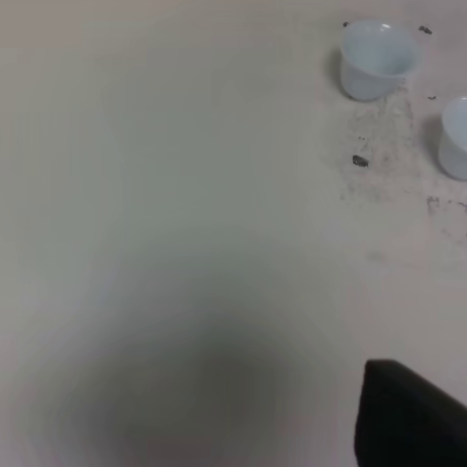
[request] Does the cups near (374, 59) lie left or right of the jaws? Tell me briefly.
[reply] Easy: right.
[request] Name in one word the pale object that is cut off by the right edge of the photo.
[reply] Cup
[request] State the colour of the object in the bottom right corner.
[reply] It is black.
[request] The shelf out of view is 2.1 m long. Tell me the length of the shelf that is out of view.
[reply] The shelf is 2.1 m long.
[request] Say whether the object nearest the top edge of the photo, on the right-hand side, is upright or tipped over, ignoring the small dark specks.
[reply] It is upright.
